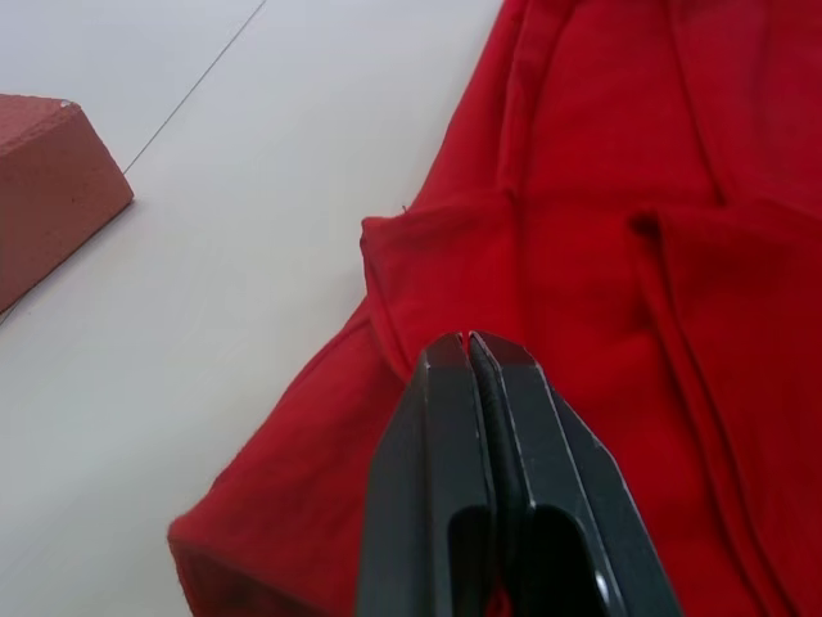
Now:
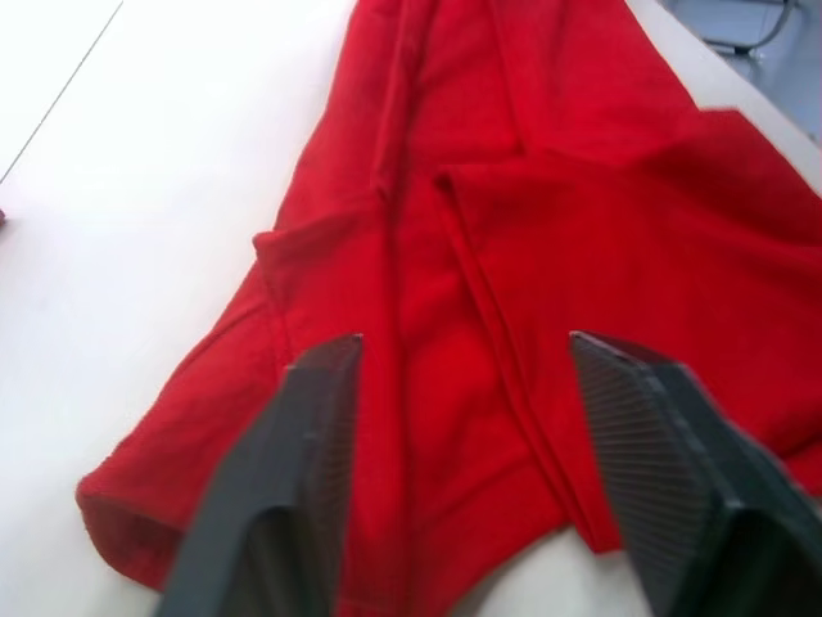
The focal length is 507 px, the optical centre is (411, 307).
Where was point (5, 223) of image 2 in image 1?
[132, 203]
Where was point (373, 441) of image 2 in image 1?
hidden
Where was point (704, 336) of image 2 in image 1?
out of view
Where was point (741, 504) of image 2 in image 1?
on the gripper
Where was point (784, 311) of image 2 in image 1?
out of view
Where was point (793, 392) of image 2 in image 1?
out of view
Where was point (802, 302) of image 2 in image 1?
out of view
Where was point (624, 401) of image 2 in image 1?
on the gripper
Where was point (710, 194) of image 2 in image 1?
out of view
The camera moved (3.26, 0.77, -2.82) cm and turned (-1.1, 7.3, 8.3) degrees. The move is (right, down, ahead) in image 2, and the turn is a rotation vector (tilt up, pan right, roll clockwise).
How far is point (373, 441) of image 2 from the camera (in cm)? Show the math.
Match in image 1: hidden, so can't triangulate
Depth by eye ≈ 13.8 cm
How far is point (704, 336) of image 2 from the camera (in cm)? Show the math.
Match in image 1: out of view, so can't triangulate
Depth by eye ≈ 14.8 cm
